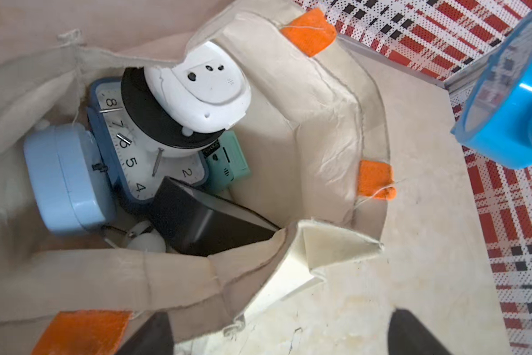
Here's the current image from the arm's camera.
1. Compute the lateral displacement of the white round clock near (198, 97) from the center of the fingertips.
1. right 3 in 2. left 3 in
2
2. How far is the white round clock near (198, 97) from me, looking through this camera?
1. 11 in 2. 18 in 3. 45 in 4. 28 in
1
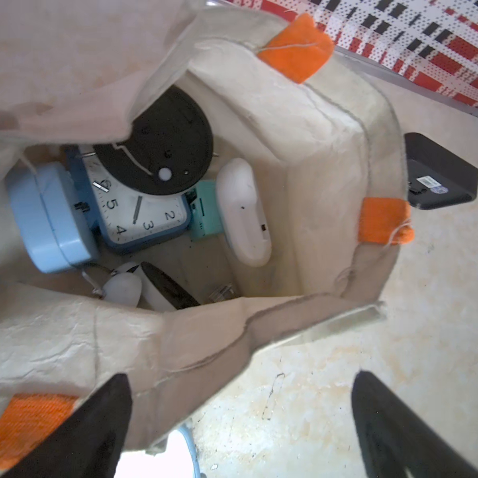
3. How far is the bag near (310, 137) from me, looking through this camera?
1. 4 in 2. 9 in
2
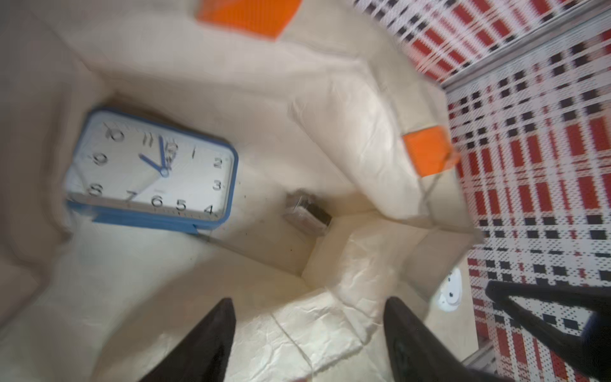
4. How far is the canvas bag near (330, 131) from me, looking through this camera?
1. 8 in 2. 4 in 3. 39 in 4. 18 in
1
